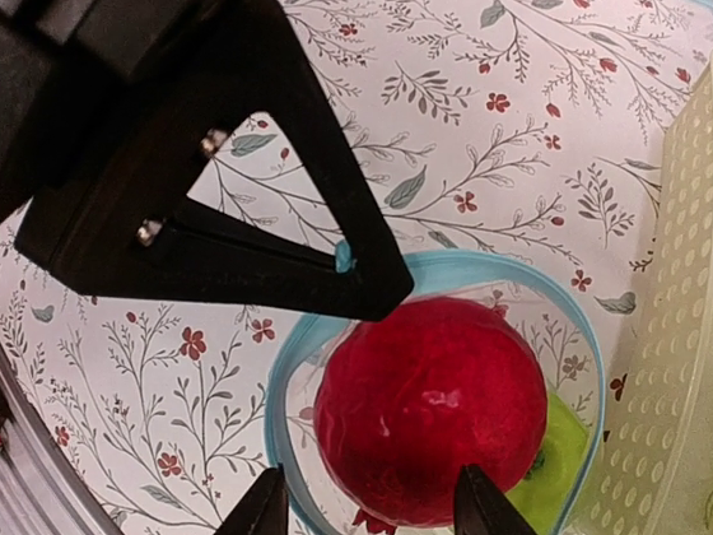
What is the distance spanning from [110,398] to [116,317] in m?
0.053

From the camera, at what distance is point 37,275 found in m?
0.276

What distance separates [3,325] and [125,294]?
30.7 centimetres

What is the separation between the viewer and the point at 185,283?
0.085 meters

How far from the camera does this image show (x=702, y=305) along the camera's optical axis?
148 mm

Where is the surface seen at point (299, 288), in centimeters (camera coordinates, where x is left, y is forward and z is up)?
(1.3, 10.0, -0.5)

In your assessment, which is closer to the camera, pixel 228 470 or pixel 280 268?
pixel 280 268

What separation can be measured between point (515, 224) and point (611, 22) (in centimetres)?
21.7

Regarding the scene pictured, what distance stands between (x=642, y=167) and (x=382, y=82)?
188 millimetres

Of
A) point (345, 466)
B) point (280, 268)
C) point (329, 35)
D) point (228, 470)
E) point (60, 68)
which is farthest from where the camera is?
point (329, 35)

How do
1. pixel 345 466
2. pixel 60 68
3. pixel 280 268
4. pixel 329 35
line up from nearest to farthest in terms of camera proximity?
1. pixel 60 68
2. pixel 280 268
3. pixel 345 466
4. pixel 329 35

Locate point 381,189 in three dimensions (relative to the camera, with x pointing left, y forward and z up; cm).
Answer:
(-1.5, 25.9, 4.7)

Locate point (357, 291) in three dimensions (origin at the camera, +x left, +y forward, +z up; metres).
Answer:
(0.000, 0.105, -0.006)

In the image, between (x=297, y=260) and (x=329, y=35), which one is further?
(x=329, y=35)

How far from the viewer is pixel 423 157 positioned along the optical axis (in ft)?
0.859

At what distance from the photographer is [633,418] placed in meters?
0.180

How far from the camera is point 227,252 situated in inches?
3.67

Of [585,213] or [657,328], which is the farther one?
[585,213]

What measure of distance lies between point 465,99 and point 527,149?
2.12 inches

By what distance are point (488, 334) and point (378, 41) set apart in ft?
0.835

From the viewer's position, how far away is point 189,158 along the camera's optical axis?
2.71 inches

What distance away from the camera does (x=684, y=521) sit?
0.179 metres

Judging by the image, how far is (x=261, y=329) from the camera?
0.803ft
